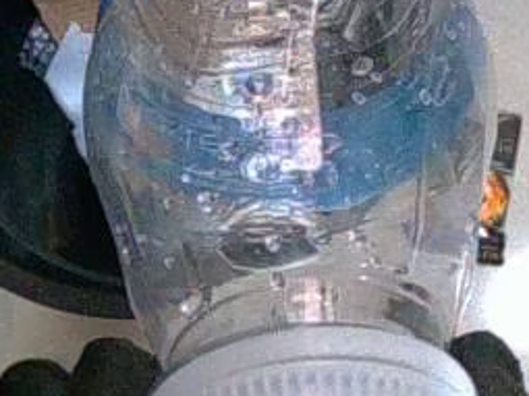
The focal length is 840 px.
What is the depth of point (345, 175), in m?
0.092
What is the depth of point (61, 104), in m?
0.434
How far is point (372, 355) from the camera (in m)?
0.068
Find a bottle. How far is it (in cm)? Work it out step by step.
Position in the image: (289, 102)
Endpoints: (110, 225), (474, 225)
Span in the image = 474 - 110 = 364 px
Real span: about 4.5 cm
Distance = focal length * real span / span in the image = 840 * 4.5 / 364 = 10.4 cm
